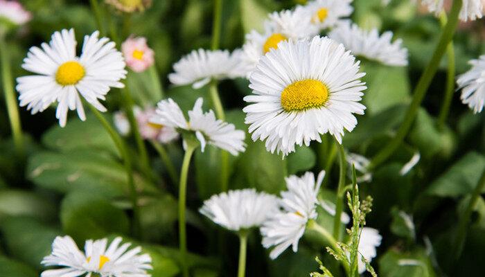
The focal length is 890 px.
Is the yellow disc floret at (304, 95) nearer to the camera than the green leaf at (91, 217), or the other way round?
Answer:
Going with the yellow disc floret.
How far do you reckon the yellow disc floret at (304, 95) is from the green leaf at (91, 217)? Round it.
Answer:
Just about 8 centimeters.
